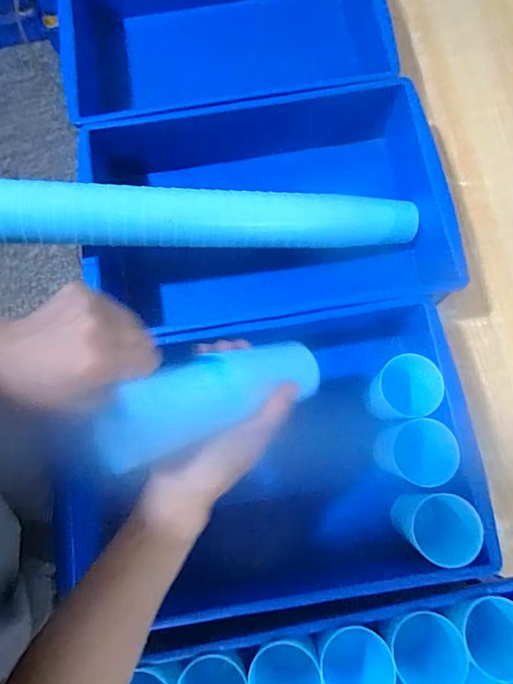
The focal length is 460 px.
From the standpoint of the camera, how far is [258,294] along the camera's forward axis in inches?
23.47

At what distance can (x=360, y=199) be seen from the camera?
1.796ft

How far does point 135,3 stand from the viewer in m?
0.69

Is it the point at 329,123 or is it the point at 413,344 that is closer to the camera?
the point at 413,344

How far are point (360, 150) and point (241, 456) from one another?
46.9 cm

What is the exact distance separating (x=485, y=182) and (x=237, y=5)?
0.45 meters

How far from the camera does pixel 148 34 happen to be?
721 millimetres

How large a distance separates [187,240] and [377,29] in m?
0.50

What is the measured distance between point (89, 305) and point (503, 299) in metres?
0.52

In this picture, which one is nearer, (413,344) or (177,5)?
(413,344)

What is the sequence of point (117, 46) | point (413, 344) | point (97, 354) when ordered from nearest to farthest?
point (97, 354) < point (413, 344) < point (117, 46)

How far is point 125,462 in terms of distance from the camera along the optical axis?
345mm

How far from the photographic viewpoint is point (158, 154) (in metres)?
0.58

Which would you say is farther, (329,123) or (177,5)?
(177,5)

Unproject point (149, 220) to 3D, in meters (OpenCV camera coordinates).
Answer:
(-0.111, -0.125, 0.478)

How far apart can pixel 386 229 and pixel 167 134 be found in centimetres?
29.0

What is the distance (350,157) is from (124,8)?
41.5 cm

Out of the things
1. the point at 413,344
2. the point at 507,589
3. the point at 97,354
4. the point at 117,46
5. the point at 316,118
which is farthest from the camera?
the point at 117,46

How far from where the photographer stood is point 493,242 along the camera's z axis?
612 millimetres

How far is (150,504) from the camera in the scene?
339mm

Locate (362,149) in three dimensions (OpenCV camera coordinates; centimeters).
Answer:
(14.3, -26.1, 62.5)

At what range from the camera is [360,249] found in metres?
0.58

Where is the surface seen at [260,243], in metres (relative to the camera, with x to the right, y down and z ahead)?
(0.004, -0.113, 0.530)
